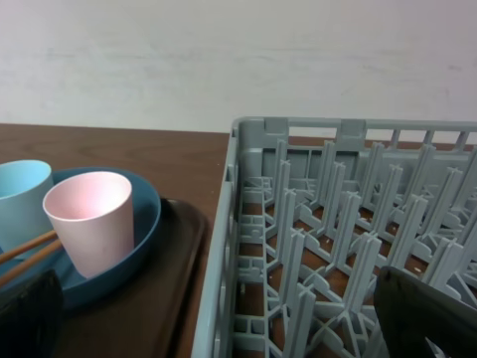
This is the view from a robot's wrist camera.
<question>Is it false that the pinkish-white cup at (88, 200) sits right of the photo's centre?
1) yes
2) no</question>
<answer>1) yes</answer>
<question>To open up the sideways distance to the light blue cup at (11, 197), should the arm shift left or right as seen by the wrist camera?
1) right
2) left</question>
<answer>1) right</answer>
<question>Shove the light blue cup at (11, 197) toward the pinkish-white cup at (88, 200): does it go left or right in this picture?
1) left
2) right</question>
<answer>2) right</answer>
